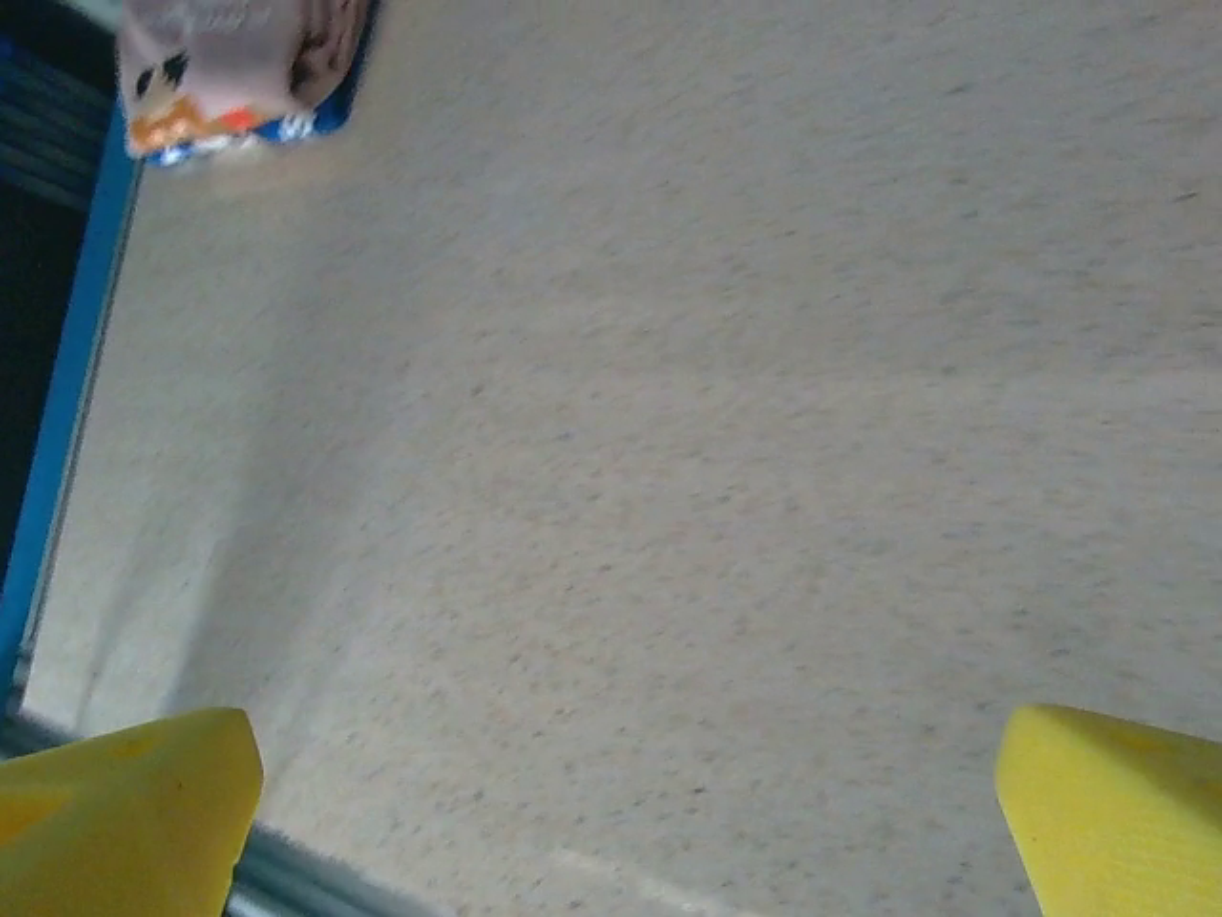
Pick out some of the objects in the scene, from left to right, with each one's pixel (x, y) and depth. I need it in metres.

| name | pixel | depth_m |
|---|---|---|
| pink folded cloth | [189, 69] | 0.544 |
| blue snack package | [333, 113] | 0.542 |

